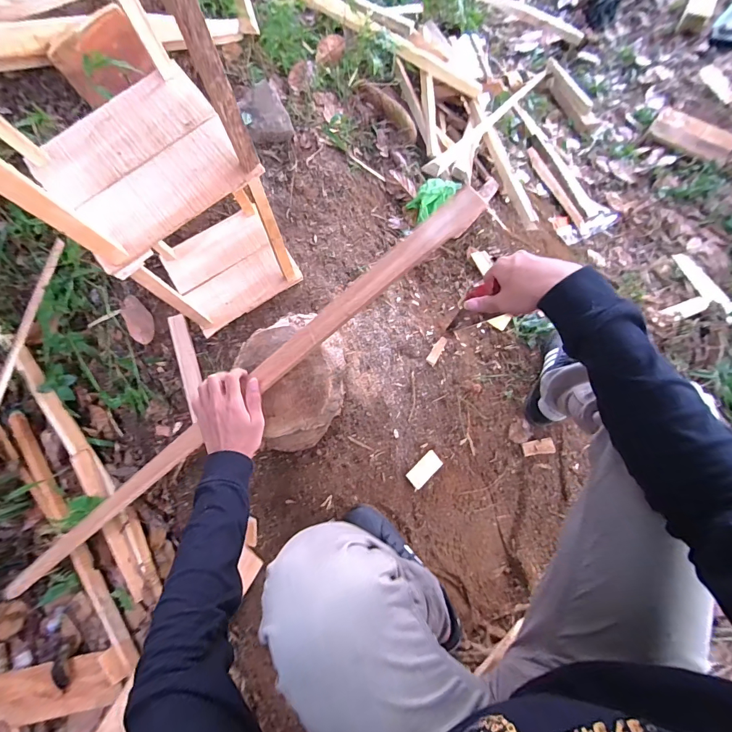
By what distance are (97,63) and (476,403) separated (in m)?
1.051

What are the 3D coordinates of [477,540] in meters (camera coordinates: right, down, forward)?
(0.224, 0.352, 0.745)

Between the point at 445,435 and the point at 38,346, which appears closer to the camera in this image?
the point at 445,435

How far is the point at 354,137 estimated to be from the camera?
1.024 metres

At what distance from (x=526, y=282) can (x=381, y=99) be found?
932 millimetres

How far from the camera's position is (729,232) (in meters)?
1.393

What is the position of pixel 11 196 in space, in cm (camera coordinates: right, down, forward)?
(-31.7, -15.1, 33.1)

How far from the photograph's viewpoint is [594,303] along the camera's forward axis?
13.77 inches

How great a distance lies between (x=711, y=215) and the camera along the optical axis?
139.7 centimetres

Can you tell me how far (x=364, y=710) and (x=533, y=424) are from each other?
2.348 feet

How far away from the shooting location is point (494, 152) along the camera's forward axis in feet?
3.531

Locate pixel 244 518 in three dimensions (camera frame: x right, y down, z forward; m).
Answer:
(-0.162, 0.203, 0.492)

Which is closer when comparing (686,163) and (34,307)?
(34,307)

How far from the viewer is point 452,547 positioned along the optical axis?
2.392ft

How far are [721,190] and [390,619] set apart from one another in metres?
1.992

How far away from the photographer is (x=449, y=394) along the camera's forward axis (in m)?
0.785

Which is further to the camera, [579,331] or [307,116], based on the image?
[307,116]

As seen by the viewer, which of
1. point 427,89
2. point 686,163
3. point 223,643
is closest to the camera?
point 223,643

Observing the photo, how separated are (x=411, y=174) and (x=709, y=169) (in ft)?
4.294

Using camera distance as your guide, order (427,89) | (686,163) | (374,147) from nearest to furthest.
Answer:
(374,147) → (427,89) → (686,163)

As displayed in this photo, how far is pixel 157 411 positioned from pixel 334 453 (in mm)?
422

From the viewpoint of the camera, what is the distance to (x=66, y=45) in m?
0.766

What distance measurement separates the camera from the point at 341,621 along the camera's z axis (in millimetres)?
264
